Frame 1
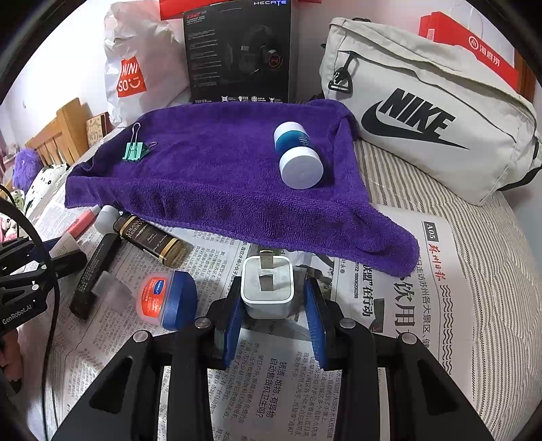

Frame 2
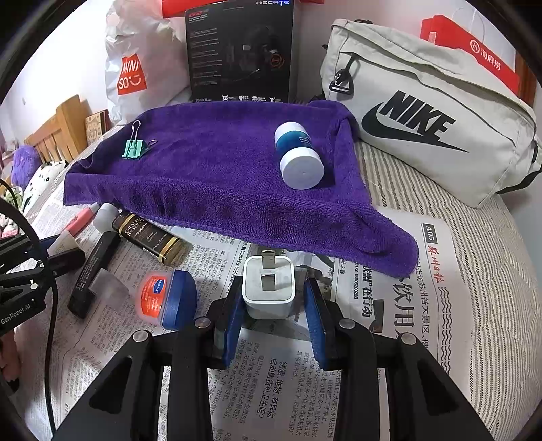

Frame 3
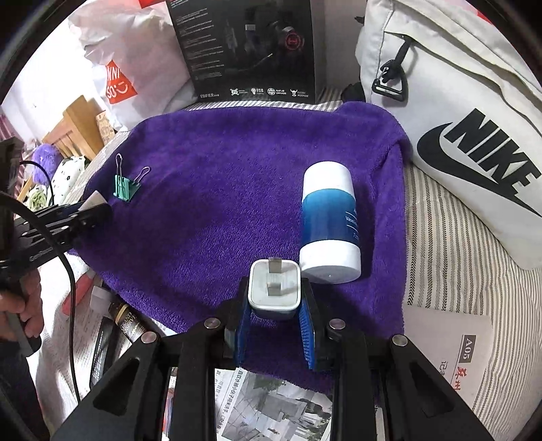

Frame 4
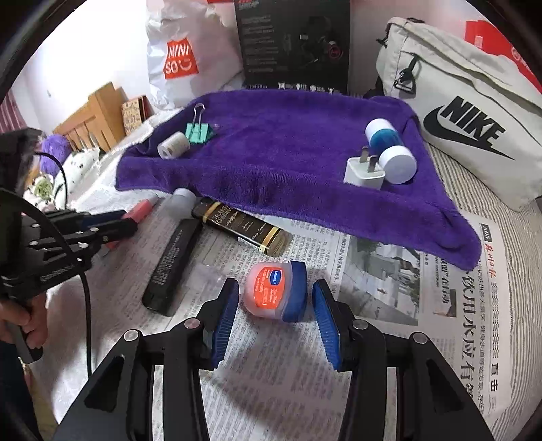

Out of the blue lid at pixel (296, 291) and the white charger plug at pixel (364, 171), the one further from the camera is the white charger plug.
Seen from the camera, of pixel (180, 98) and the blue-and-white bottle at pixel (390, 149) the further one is pixel (180, 98).
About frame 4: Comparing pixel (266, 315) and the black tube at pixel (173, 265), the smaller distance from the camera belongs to pixel (266, 315).
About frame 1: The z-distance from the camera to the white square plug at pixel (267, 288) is 10.2 cm.
